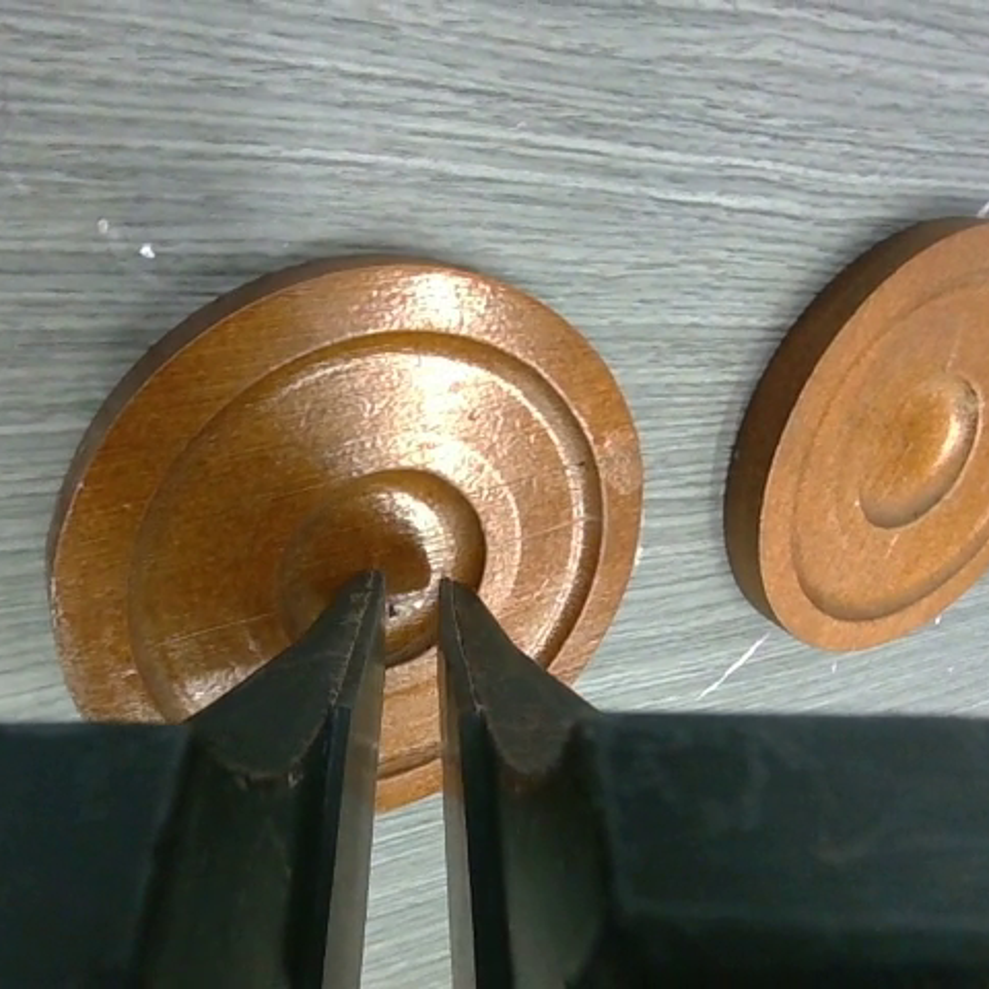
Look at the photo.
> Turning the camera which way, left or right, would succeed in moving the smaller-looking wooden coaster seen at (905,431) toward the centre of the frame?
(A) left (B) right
B
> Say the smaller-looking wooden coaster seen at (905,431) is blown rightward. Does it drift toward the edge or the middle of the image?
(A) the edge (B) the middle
A
